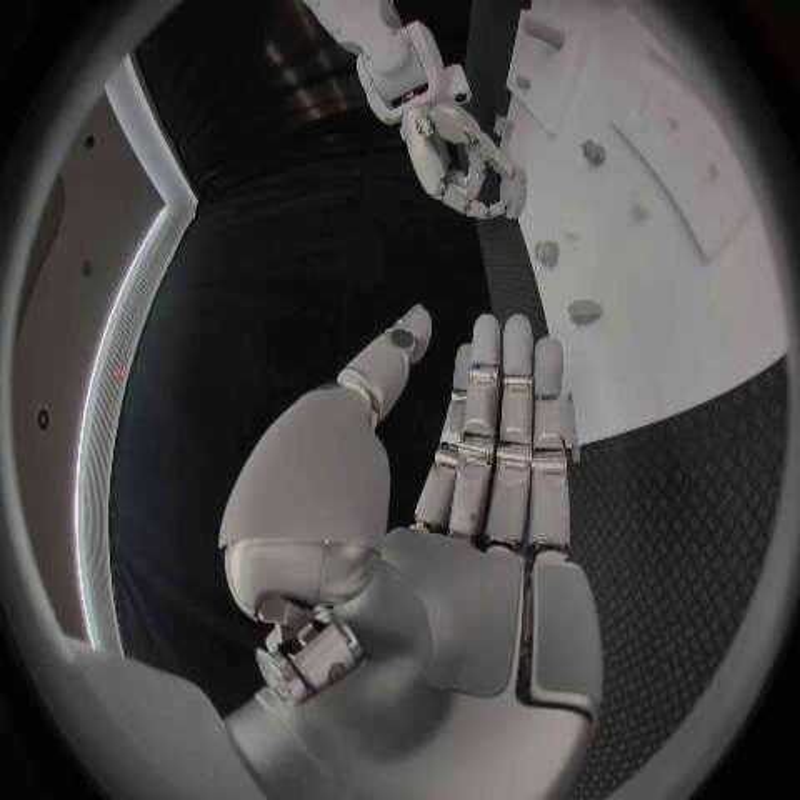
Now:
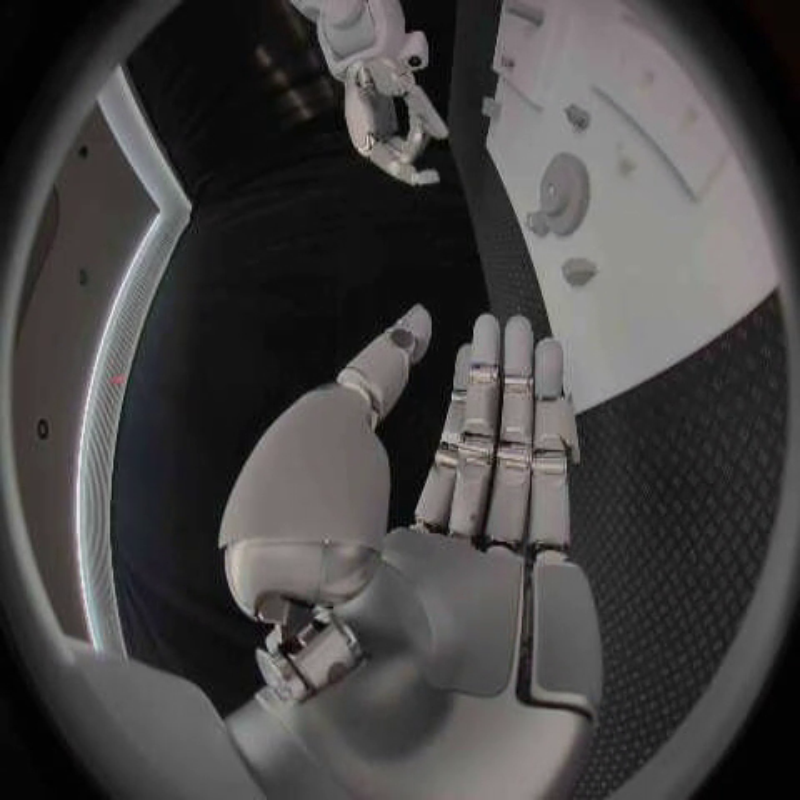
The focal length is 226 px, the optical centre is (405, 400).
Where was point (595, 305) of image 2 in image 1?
[598, 345]
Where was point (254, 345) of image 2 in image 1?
[256, 346]
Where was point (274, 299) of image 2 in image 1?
[278, 300]
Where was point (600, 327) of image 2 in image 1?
[602, 367]
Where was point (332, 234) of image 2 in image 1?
[338, 237]
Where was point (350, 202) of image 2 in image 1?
[357, 205]
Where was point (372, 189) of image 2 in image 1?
[379, 193]
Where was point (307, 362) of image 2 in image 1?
[309, 366]
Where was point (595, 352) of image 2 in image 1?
[595, 390]
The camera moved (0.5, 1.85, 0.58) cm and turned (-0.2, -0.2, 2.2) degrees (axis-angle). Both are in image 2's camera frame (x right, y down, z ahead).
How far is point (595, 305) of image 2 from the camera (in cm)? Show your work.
In image 1: (598, 345)
Lens distortion: too large to triangulate
Depth ≈ 13.7 cm
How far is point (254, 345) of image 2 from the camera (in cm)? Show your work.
In image 1: (256, 346)
Lens distortion: too large to triangulate
Depth ≈ 64.6 cm
